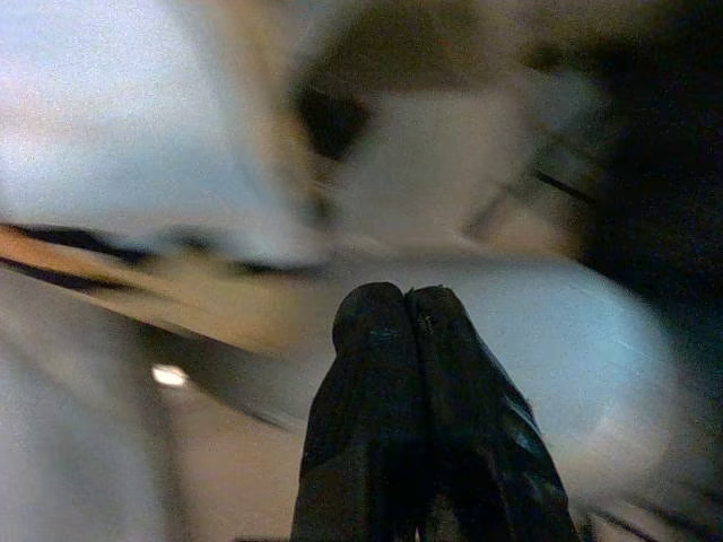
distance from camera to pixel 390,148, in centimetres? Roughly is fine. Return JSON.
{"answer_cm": 82}
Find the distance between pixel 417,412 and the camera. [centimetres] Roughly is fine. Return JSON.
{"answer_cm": 6}
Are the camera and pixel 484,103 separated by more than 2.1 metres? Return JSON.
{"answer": false}
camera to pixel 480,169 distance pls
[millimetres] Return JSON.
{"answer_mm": 856}
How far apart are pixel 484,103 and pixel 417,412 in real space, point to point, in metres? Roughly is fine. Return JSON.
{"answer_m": 0.88}
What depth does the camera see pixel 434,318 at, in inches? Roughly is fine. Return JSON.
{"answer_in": 3}
